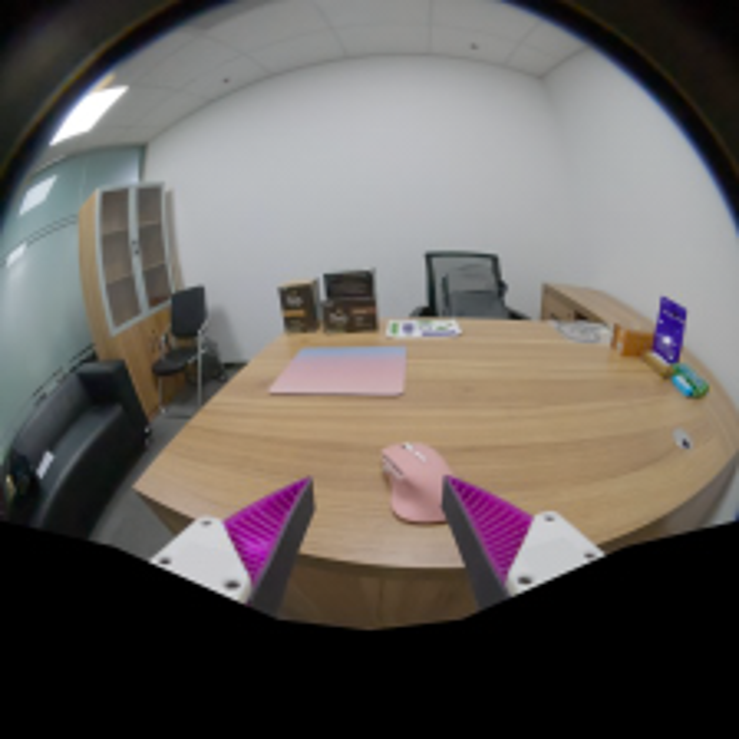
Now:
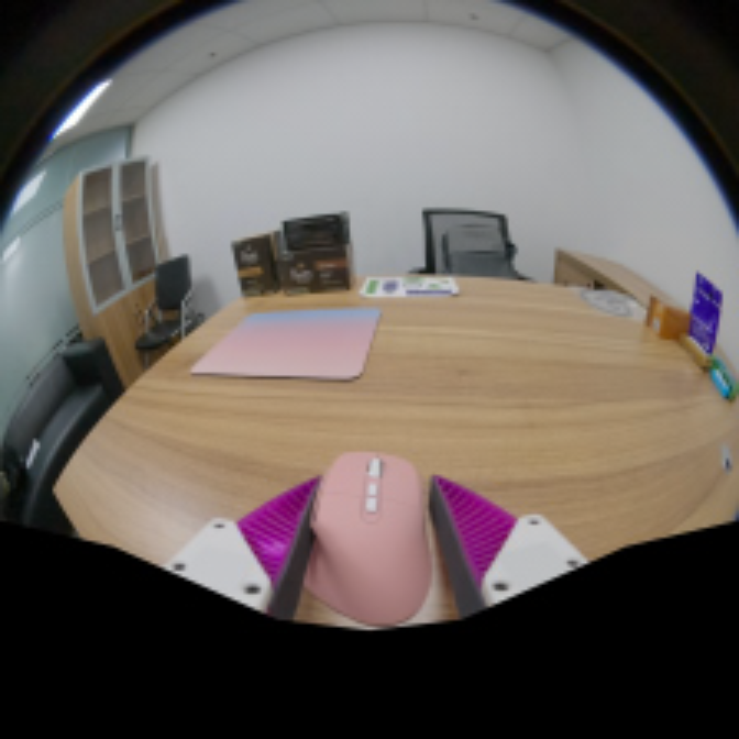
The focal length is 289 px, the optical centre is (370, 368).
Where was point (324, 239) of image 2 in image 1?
[358, 290]
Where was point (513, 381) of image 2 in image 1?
[500, 393]
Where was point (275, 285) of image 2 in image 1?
[314, 324]
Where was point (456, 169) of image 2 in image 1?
[454, 213]
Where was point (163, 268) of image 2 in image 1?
[178, 297]
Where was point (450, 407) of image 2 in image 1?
[461, 409]
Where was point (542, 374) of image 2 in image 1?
[520, 388]
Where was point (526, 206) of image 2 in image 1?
[517, 244]
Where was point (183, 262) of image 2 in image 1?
[199, 292]
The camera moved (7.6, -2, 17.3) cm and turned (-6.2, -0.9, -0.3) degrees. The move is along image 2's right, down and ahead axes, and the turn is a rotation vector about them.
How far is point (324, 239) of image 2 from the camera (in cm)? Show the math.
Same point in image 1: (358, 290)
Lens distortion: too large to triangulate
Depth by eye ~ 55.8 cm
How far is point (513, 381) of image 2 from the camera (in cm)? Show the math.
Same point in image 1: (500, 393)
Lens distortion: too large to triangulate
Depth by eye ~ 29.8 cm
